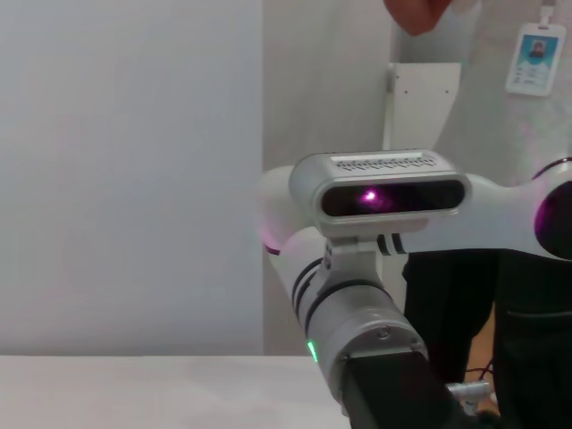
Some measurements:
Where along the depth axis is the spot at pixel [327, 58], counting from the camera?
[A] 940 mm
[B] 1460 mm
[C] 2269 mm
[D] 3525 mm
[B] 1460 mm
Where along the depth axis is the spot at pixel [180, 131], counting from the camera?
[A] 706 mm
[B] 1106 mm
[A] 706 mm
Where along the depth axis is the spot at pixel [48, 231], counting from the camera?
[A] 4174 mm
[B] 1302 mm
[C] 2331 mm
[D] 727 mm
[D] 727 mm
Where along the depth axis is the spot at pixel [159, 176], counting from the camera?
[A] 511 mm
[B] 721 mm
[B] 721 mm
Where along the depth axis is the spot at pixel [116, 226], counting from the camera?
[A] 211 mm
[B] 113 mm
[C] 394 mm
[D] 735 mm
[D] 735 mm
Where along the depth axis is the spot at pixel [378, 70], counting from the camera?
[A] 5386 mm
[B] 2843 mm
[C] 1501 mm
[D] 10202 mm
[C] 1501 mm
